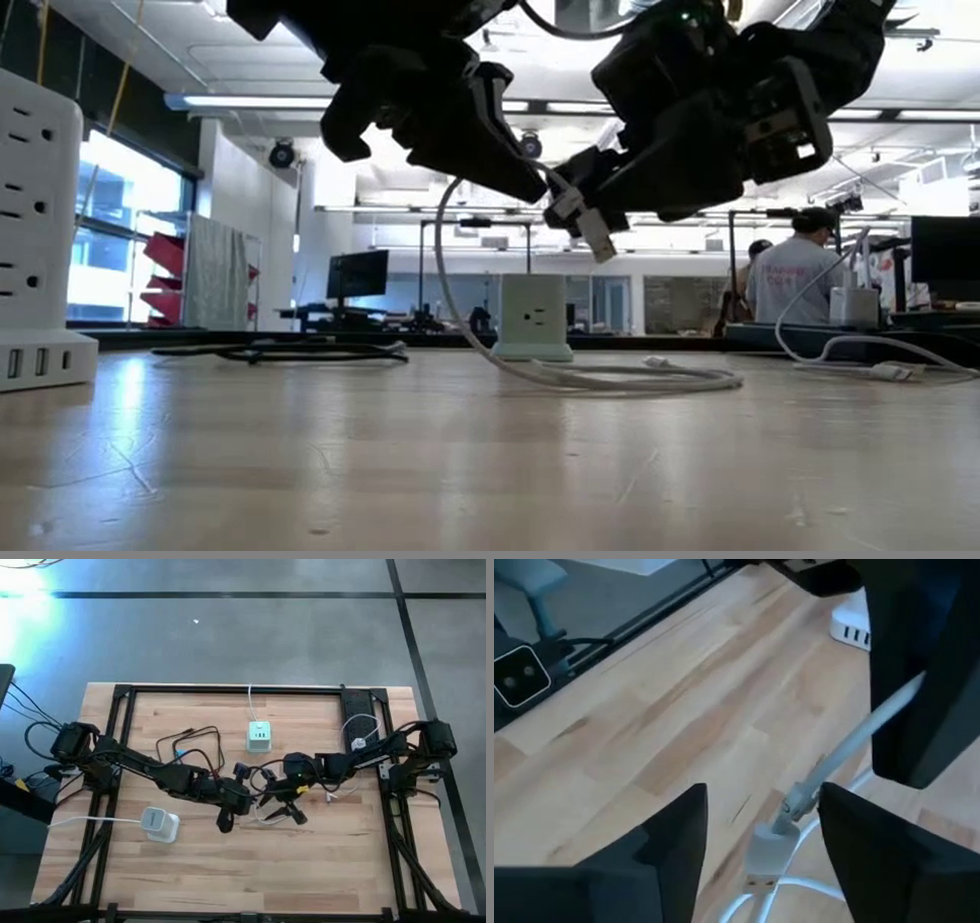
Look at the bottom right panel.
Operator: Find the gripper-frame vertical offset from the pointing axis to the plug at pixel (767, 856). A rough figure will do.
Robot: 13 millimeters down
